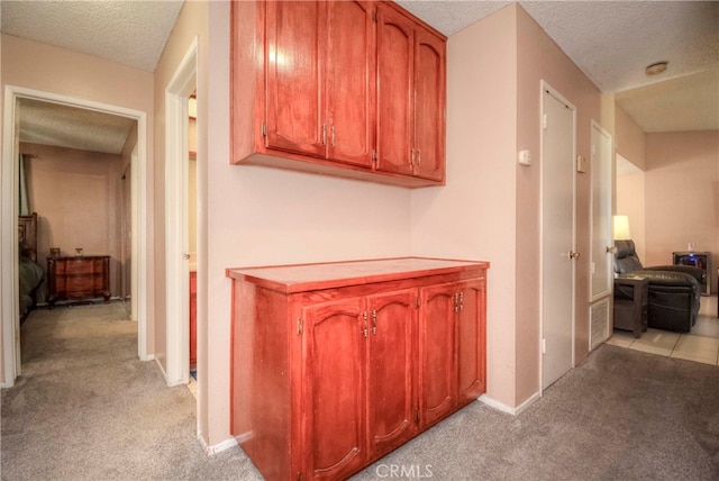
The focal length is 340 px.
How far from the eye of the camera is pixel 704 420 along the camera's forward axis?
1898mm

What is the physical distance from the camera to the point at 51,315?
14.6 feet

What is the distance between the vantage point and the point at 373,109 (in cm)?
182

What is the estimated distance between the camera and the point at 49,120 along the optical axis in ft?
13.1

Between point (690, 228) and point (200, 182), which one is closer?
point (200, 182)

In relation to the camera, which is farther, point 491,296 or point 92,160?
point 92,160

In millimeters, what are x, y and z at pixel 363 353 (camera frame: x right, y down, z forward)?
(17, 481, 1438)

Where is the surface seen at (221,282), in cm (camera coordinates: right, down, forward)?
(-67, 20, 163)

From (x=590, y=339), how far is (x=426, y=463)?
7.29 ft

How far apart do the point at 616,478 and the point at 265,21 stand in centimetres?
247

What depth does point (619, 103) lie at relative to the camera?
4523mm

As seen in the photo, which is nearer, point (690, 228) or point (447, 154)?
point (447, 154)

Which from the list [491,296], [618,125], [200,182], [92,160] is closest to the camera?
[200,182]

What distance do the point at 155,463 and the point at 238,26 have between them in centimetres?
207

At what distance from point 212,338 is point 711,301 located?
704 cm

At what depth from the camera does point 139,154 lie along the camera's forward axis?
2.79m

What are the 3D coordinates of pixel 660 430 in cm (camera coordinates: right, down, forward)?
(161, 102, 181)

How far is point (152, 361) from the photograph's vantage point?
2.82 meters

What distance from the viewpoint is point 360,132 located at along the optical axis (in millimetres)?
1771

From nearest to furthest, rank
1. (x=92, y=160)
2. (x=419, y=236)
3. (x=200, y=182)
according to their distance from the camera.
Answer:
(x=200, y=182), (x=419, y=236), (x=92, y=160)

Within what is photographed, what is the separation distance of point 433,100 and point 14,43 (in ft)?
9.68

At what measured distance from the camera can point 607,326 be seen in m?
3.31

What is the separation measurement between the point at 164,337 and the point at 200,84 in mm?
1803
